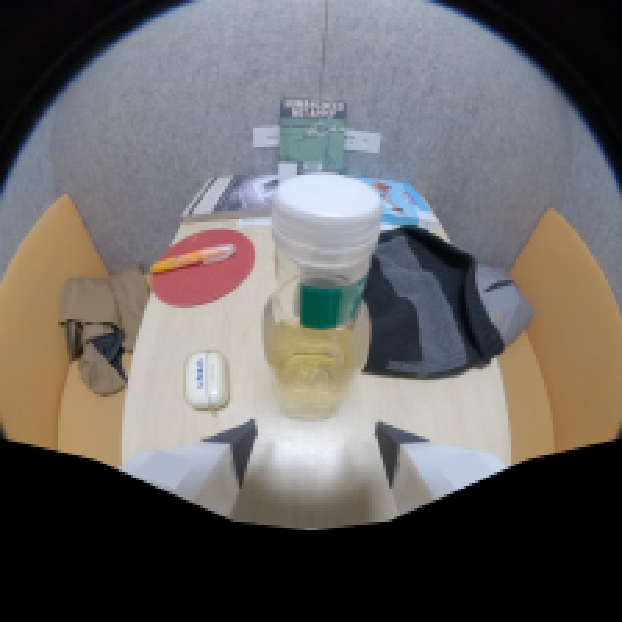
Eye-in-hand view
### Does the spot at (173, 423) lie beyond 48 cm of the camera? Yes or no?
no

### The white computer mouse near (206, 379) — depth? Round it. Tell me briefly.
Roughly 21 cm from the viewpoint.

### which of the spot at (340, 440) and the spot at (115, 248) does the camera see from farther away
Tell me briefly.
The farther one is the spot at (115, 248).

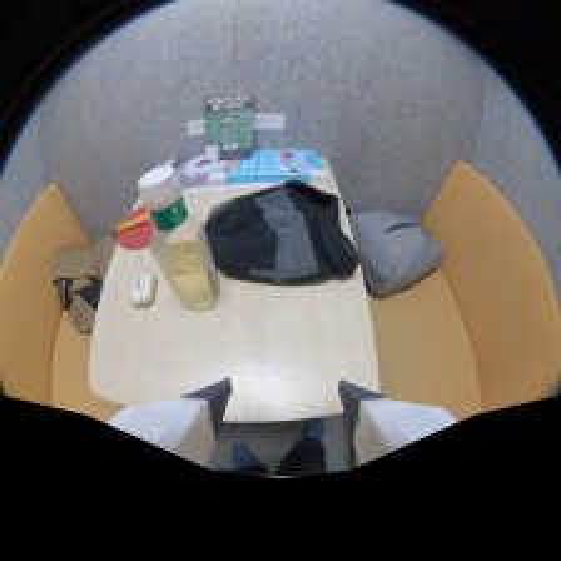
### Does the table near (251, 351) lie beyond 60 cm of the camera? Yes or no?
no

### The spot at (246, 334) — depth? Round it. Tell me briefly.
Roughly 29 cm from the viewpoint.

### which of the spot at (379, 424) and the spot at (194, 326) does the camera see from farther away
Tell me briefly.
The farther one is the spot at (194, 326).

